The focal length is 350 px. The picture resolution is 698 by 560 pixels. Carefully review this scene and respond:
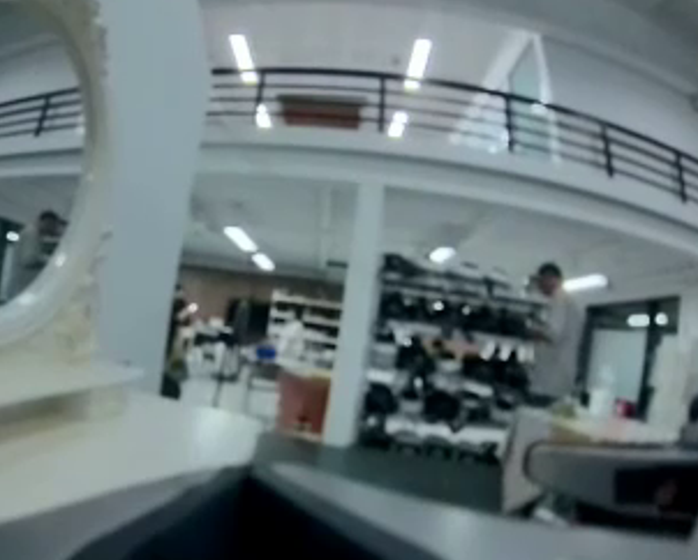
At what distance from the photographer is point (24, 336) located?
1.405ft

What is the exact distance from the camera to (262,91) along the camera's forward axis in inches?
128.48

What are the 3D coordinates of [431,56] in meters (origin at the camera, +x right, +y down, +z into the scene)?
(1.270, -3.041, 4.581)

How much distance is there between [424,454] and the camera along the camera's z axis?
10.070 feet

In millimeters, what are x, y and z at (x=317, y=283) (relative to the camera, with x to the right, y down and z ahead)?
(-487, 54, 5623)

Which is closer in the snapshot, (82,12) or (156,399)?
(82,12)

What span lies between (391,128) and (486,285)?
1748 mm

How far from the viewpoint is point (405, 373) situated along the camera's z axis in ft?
10.147

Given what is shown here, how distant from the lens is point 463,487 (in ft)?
8.035

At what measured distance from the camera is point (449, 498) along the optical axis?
222.2 centimetres

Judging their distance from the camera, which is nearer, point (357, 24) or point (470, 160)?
point (470, 160)

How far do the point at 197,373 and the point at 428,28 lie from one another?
5.724 meters

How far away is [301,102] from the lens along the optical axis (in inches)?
129.21

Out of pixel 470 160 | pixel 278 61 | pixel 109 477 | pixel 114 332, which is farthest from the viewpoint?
pixel 278 61

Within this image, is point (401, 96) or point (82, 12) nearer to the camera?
point (82, 12)

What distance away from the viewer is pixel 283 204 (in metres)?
4.034

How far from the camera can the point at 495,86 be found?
4965 mm

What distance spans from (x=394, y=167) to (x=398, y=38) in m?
2.511

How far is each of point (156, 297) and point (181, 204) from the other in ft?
1.222

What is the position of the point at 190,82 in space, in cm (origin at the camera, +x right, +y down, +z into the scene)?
(-53.3, -74.0, 109.2)

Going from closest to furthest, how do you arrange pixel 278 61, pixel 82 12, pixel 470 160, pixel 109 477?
pixel 109 477 → pixel 82 12 → pixel 470 160 → pixel 278 61

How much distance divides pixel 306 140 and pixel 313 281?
2.920 meters

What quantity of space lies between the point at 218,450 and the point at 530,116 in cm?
428.7
